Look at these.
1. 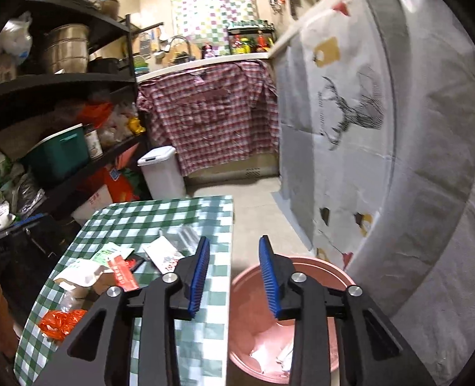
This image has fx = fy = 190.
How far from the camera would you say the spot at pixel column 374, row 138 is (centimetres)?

27.4

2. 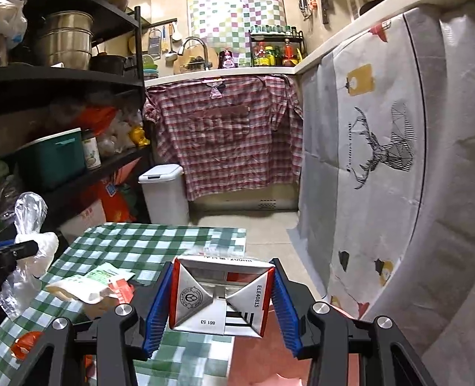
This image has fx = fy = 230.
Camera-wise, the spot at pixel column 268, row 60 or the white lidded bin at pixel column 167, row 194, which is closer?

white lidded bin at pixel column 167, row 194

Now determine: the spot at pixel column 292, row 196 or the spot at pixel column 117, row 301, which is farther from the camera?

spot at pixel column 292, row 196

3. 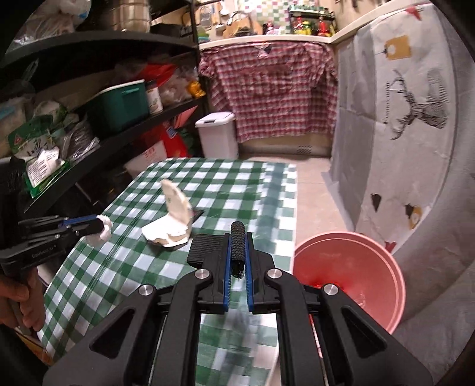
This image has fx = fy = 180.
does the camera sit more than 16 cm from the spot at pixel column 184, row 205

Yes

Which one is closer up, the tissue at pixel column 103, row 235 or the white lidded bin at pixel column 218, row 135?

tissue

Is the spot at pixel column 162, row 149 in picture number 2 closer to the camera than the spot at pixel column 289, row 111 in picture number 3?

No

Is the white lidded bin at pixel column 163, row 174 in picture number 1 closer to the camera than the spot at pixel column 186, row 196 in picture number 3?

No

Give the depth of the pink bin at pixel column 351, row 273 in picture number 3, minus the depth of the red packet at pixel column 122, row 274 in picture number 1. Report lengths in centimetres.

6.4

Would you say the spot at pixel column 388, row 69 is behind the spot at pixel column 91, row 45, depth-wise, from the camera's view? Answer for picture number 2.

No

